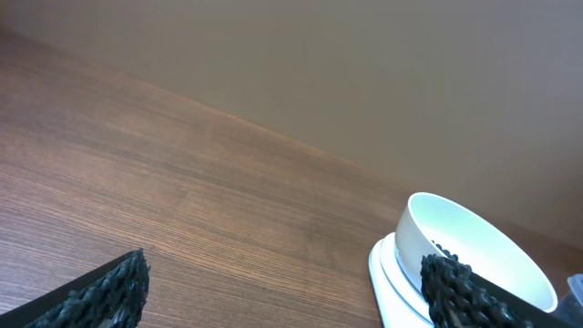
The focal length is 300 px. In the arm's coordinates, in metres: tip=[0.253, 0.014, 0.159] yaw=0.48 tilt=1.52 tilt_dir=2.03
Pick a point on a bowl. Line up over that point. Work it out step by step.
Bowl: pixel (438, 222)
Going straight down, the gripper lands: below the image
Gap right in the image ~ 0.254 m
Gap up in the image ~ 0.245 m
Image right, in the arm's axes = (cos(yaw), sin(yaw)) = (cos(0.48), sin(0.48)) = (0.887, 0.462)
Image up, in the arm's axes = (-sin(yaw), cos(yaw)) = (-0.462, 0.887)
Move = gap right * image right + gap up * image up = 0.254 * (0.887, 0.462) + 0.245 * (-0.462, 0.887) = (0.112, 0.335) m
Goal = tip + move = (0.253, 0.014) + (0.112, 0.335) = (0.365, 0.349) m
Distance to move = sqrt(0.112**2 + 0.335**2) = 0.353 m
Lined up before the move (within 0.02 m)? 0.353 >= 0.02, so no
